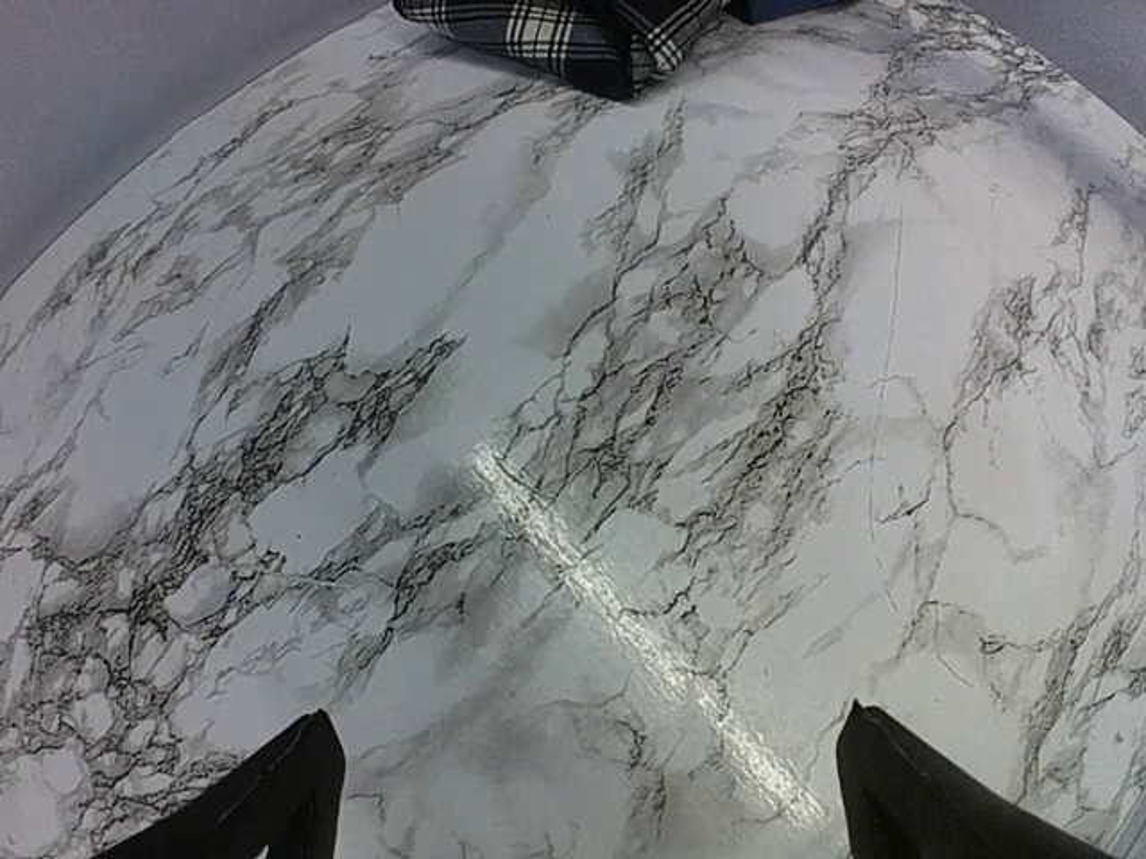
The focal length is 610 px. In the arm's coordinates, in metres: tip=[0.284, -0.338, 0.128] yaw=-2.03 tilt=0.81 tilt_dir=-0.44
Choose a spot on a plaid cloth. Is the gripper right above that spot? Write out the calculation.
Plaid cloth: at (611, 45)
Going straight down, the gripper lands at: (599, 710)
Gap right in the picture: about 0.014 m
Gap up in the picture: about 0.330 m
Picture right, in the arm's axes = (cos(yaw), sin(yaw)) = (cos(-2.03), sin(-2.03)) = (-0.443, -0.896)
Picture up, in the arm's axes = (-sin(yaw), cos(yaw)) = (0.896, -0.443)
Move = gap right * picture right + gap up * picture up = 0.014 * (-0.443, -0.896) + 0.330 * (0.896, -0.443) = (0.289, -0.159) m
New position = tip + move = (0.284, -0.338) + (0.289, -0.159) = (0.573, -0.497) m
Length of the move = sqrt(0.289^2 + (-0.159)^2) = 0.330 m
Lined up (within 0.02 m)? 0.330 >= 0.02, so no
